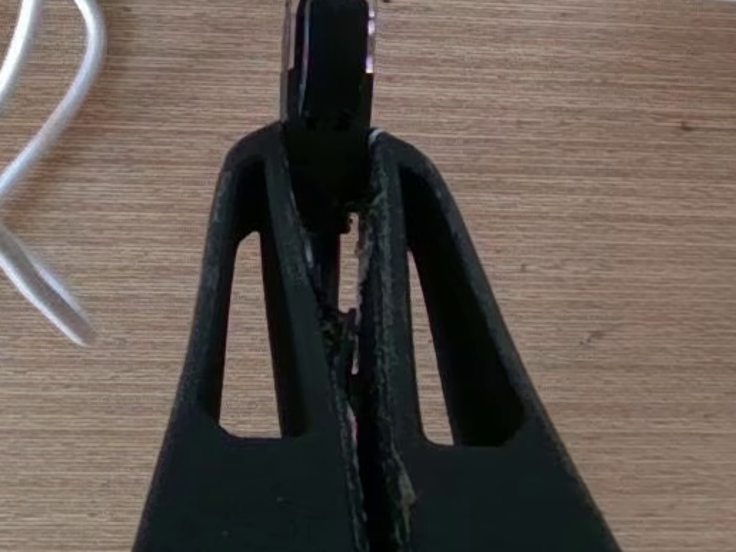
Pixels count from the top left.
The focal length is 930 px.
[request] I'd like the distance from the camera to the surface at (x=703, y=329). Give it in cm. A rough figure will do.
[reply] 20 cm
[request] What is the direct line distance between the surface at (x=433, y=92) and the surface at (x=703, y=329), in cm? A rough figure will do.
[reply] 7 cm
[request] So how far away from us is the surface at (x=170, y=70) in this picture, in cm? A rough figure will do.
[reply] 18 cm
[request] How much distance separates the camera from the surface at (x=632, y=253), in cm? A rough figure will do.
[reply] 20 cm
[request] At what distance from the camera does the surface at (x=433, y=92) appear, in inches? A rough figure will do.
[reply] 7 in
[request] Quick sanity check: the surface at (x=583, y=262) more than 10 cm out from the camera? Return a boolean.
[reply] true
